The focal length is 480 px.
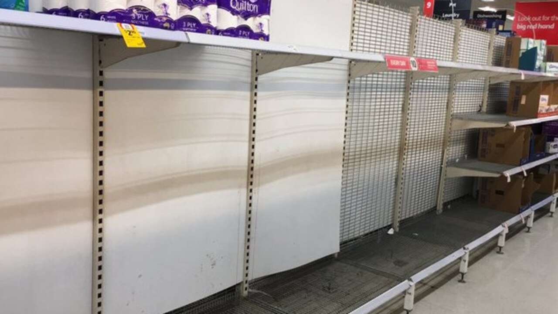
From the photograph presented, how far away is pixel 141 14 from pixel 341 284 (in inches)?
76.1

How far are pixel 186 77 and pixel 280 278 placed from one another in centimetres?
133

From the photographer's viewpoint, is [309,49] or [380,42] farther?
[380,42]

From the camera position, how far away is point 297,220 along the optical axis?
278 centimetres

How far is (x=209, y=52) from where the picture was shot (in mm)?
2146

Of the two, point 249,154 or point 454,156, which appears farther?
point 454,156

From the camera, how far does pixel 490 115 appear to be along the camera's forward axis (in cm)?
492

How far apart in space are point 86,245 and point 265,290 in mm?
1112

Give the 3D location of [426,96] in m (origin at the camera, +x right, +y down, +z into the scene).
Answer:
(1.24, -0.51, 4.00)

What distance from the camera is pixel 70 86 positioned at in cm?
169

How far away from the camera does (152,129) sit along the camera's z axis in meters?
1.97

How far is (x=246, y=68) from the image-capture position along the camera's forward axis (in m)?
2.33

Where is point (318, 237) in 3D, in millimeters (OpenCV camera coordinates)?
(244, 501, 2947)

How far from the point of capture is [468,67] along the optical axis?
3314 mm

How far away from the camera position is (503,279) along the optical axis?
11.9 ft

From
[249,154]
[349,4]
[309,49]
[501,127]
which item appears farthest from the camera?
[501,127]

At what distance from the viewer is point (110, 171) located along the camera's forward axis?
73.1 inches

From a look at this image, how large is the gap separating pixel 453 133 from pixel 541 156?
1231mm

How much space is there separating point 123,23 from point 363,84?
2093 mm

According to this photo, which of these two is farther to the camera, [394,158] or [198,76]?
[394,158]

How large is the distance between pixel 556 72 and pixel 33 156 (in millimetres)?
5092

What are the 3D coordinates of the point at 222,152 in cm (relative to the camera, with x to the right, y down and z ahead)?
(-27, -2, 229)

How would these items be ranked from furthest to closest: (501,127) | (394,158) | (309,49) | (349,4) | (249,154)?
(501,127) → (394,158) → (349,4) → (249,154) → (309,49)
